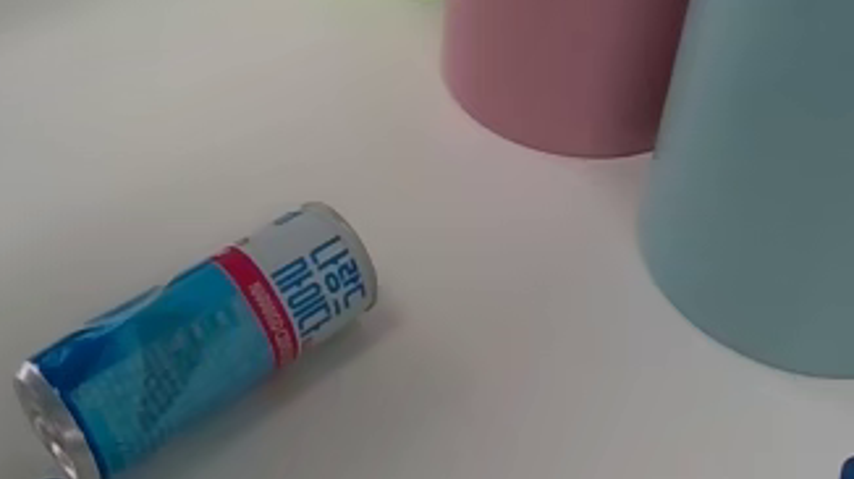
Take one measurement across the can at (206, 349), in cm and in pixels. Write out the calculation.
True size ≈ 4.9 cm
Edges: (167, 284), (234, 396)
Size in pixels = √((234 - 167)² + (396 - 284)²) = 131 px
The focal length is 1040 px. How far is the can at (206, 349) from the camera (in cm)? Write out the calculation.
Depth = focal length × true size / size in pixels = 1040 × 4.9 / 131 = 38.9 cm
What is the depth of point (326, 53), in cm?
58.5
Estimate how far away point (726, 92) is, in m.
0.387
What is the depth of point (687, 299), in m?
0.452
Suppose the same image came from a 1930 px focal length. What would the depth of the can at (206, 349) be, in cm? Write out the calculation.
Depth = focal length × true size / size in pixels = 1930 × 4.9 / 131 = 72.2 cm
